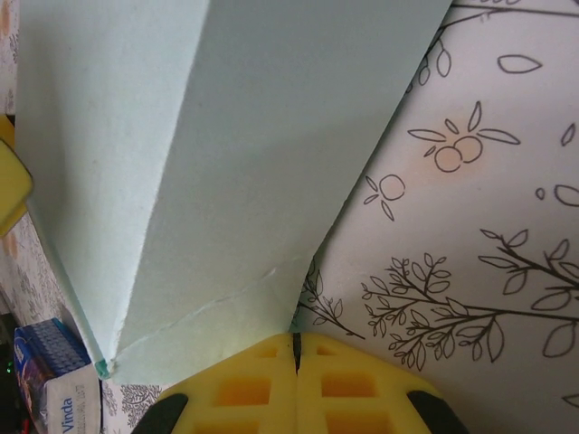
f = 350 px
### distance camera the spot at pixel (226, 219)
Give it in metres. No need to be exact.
In camera coordinates, the spot at pixel (226, 219) has a depth of 0.07 metres.

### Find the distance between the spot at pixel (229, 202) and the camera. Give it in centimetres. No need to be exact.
The camera sees the spot at pixel (229, 202) at a depth of 7 centimetres.

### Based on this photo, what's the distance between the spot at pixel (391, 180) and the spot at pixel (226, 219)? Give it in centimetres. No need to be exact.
distance from the spot at pixel (391, 180) to the spot at pixel (226, 219) is roughly 4 centimetres

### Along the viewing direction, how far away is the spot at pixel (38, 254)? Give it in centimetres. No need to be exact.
The spot at pixel (38, 254) lies at roughly 28 centimetres from the camera.

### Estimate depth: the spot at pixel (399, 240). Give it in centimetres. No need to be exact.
In camera coordinates, the spot at pixel (399, 240) has a depth of 8 centimetres.

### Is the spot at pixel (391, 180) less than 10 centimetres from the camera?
Yes

